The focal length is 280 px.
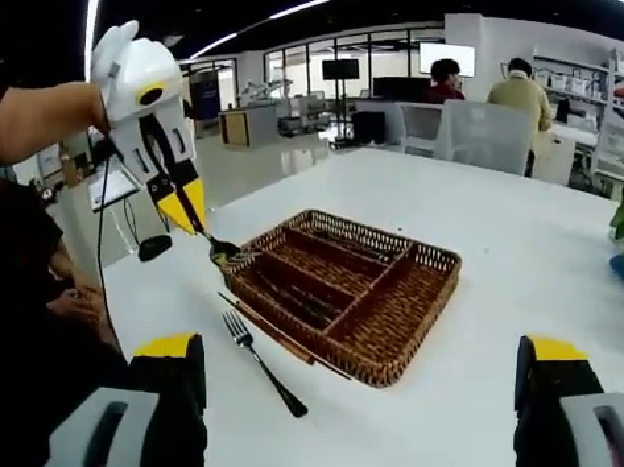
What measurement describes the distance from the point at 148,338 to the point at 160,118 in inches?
14.24

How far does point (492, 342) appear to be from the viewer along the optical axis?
321 mm

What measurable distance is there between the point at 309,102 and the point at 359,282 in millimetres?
5816

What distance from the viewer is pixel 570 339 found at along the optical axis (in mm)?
268

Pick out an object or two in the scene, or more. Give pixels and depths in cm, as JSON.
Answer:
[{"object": "black-handled fork", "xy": [259, 360], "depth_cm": 35.7}, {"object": "white table", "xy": [474, 435], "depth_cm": 21.2}, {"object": "brown woven wicker tray", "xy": [344, 293], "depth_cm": 39.7}]

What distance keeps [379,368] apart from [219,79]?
7372mm

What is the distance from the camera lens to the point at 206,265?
1.894ft

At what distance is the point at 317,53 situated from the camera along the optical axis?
5.476 meters

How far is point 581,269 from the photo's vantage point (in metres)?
0.388

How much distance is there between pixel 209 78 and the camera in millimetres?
5806

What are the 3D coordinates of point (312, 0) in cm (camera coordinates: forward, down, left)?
(350.0, -388.9, 18.8)

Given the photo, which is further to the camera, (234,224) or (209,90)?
(209,90)

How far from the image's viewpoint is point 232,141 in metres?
5.404

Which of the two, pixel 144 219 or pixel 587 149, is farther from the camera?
pixel 144 219

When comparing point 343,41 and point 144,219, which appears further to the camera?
point 343,41

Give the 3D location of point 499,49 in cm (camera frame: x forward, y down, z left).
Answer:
(322.8, -321.9, -313.2)

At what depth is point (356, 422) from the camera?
0.264 m

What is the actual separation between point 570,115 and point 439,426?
494.2 cm
